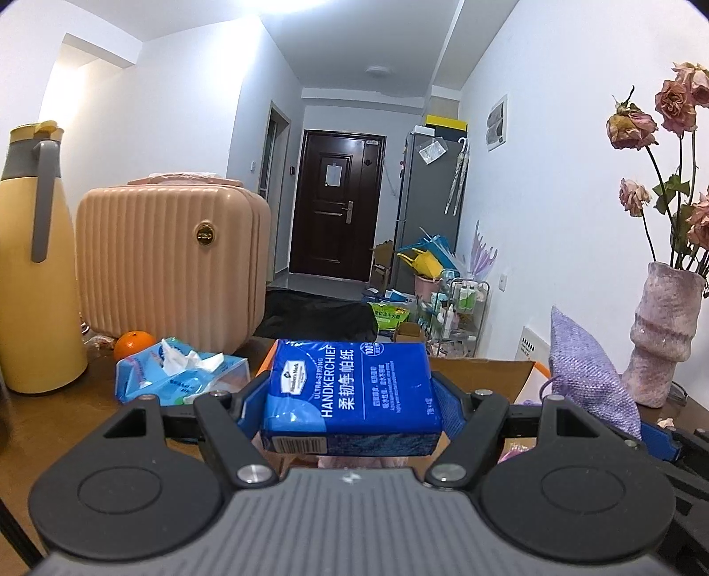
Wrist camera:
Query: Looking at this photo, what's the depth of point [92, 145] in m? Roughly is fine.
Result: 2.3
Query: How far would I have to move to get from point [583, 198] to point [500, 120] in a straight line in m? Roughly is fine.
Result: 1.1
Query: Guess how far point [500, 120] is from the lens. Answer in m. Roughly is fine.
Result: 1.8
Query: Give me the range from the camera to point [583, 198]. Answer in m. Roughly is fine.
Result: 1.0
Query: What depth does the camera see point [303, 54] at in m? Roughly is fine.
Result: 2.9
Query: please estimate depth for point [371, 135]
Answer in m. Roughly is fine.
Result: 4.2
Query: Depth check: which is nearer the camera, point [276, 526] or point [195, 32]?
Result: point [276, 526]
